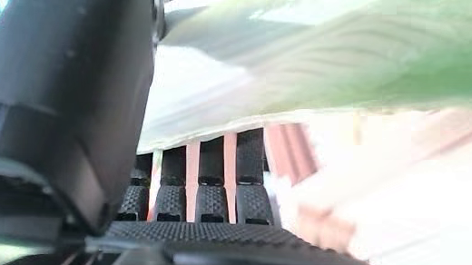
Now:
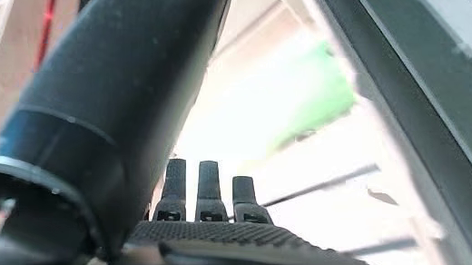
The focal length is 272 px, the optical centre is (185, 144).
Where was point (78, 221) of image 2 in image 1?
on the gripper
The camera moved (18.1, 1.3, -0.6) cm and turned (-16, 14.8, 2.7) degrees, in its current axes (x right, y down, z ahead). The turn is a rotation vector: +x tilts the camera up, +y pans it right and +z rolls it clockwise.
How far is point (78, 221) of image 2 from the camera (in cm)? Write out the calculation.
Same point in image 1: it moves with the camera, so can't triangulate
Depth by eye ≈ 5.2 cm
